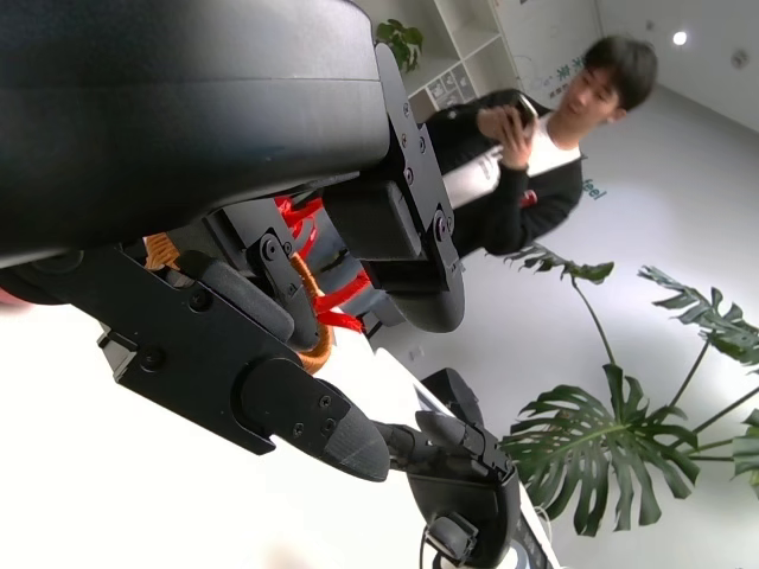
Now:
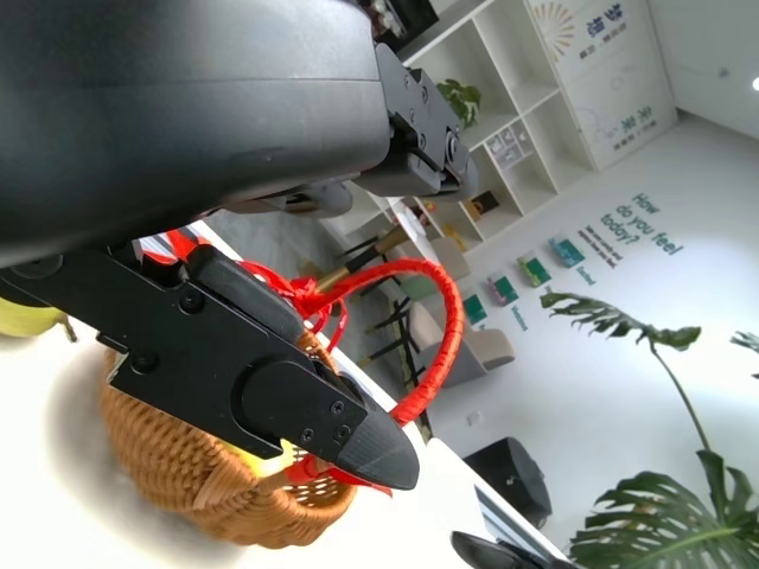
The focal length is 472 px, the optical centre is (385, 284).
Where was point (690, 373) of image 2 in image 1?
[603, 303]
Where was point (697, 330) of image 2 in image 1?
[611, 265]
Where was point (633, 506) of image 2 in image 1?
[551, 413]
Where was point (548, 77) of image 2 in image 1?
[489, 22]
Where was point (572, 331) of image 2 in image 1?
[504, 267]
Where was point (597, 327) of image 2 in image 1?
[525, 264]
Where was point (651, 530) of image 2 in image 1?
[563, 430]
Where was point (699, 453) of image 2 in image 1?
[604, 367]
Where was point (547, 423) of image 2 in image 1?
[482, 355]
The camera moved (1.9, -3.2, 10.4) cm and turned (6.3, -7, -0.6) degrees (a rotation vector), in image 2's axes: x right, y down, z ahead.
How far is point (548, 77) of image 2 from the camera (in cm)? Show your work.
In image 1: (489, 22)
Lens distortion: small
With the camera's turn undone = (489, 22) rotated by (-6.3, 7, 0.6) degrees = (547, 80)
Disparity in y = 80 − 77 = 3 px, too small to triangulate
Estimated depth ≈ 344.2 cm
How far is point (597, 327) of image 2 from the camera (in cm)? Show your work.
In image 1: (525, 264)
Lens distortion: small
With the camera's turn undone = (525, 264) rotated by (-6.3, 7, 0.6) degrees = (591, 318)
Disparity in y = 318 − 327 = -9 px, too small to triangulate
Estimated depth ≈ 179.2 cm
